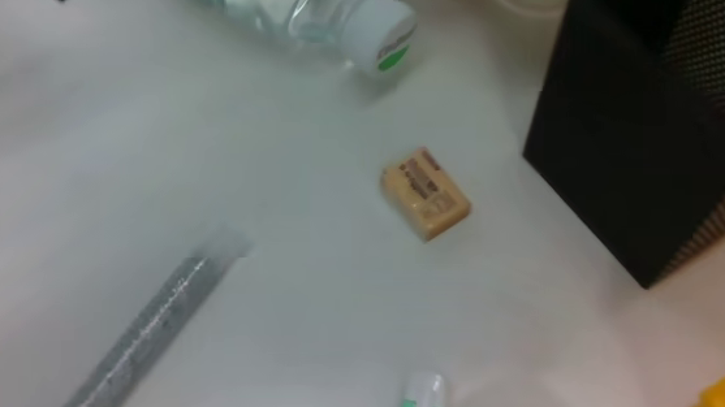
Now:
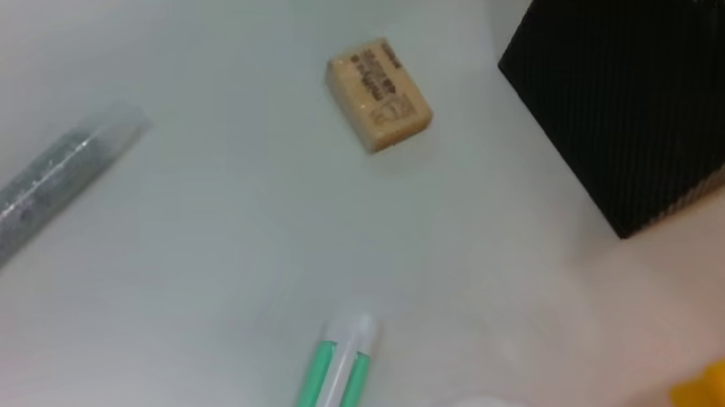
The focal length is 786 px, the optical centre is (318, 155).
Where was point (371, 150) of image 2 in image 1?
[425, 239]
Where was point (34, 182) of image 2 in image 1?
[169, 298]
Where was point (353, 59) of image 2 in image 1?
[401, 168]
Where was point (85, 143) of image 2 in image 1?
[201, 263]
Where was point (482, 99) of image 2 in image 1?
[512, 185]
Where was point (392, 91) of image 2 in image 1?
[435, 190]
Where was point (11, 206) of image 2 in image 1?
[155, 318]
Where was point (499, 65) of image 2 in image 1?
[522, 154]
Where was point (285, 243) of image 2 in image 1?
[366, 324]
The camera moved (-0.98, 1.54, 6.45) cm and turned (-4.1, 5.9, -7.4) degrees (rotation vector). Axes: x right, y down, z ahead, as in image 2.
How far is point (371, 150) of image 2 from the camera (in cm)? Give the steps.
In image 1: (425, 239)
Lens distortion: small
Corrected for the turn = (425, 239) rotated by (4.1, -5.9, 7.4) degrees = (335, 190)
Disparity in y = 190 - 150 = 40 px
Pixels from centre = 190 - 155 = 35 px
Depth = (focal length · move down - pixels from centre · move ahead) / disparity = (786 · 1.54 - 35 · 6.45) / 40 = (1210.44 - 225.75) / 40 = 984.69 / 40 = 24.6 cm
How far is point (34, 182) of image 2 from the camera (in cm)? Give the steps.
In image 1: (169, 298)
Lens distortion: small
Corrected for the turn = (169, 298) rotated by (4.1, -5.9, 7.4) degrees = (71, 218)
Disparity in x = 71 - 34 = 37 px
Pixels from centre = 71 - 318 = -247 px
Depth = (focal length · move right - pixels from centre · move ahead) / disparity = (786 · (-0.98) - (-247) · 6.45) / 37 = (-770.28 - (-1593.15)) / 37 = 822.87 / 37 = 22.2 cm
